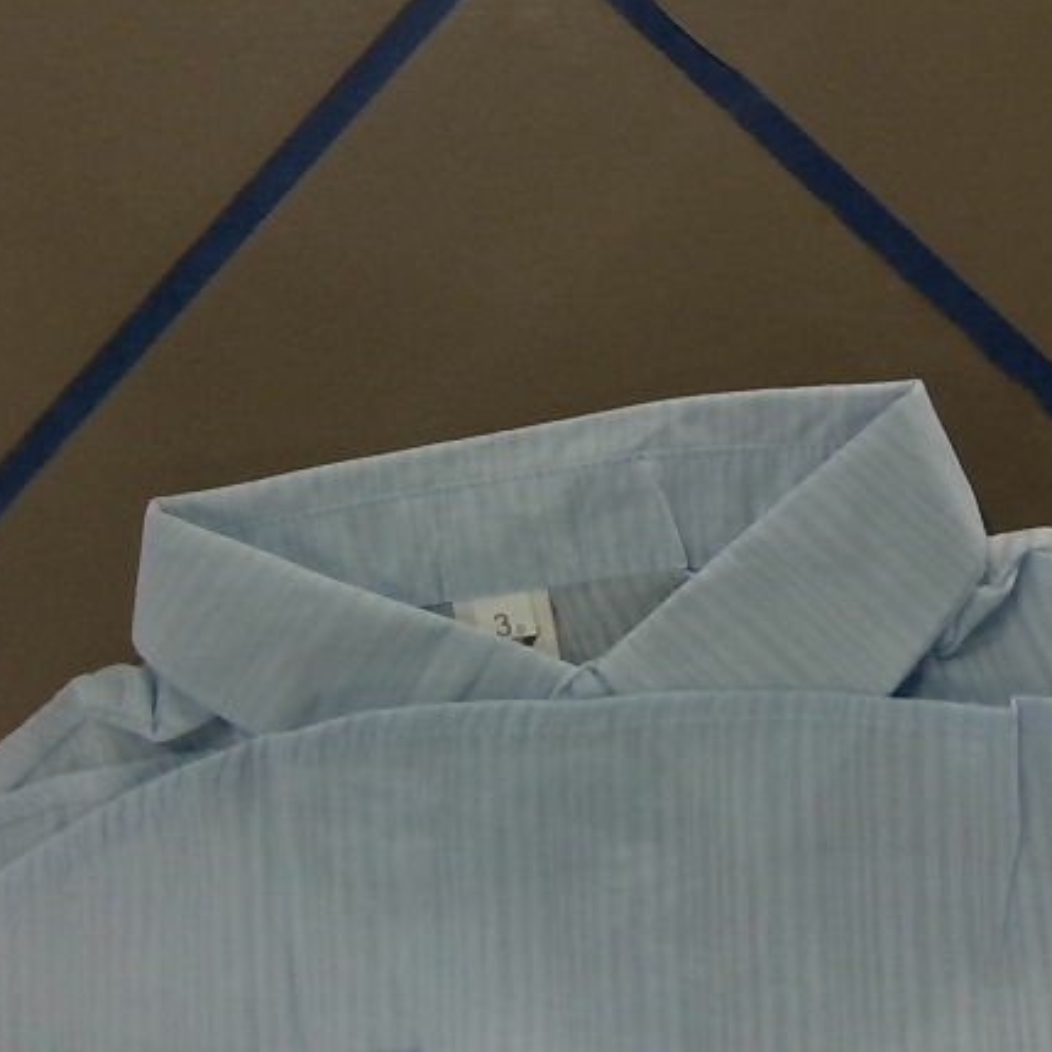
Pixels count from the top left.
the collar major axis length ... 217 mm
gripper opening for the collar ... 69 mm
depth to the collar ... 277 mm
